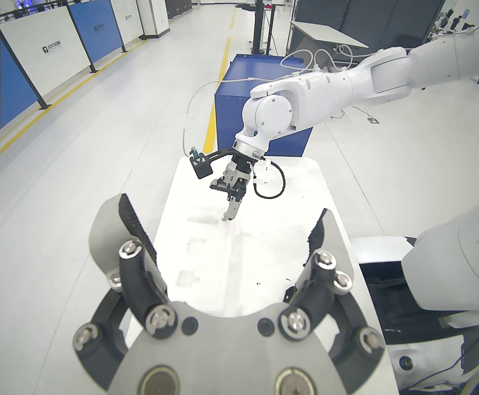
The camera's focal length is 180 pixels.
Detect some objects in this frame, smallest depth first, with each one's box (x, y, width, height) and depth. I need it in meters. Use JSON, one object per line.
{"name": "gray table", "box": [290, 21, 78, 50], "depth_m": 1.878}
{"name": "blue partition panel", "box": [70, 0, 52, 62], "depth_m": 2.996}
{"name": "white partition panel", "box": [111, 0, 32, 43], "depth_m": 3.790}

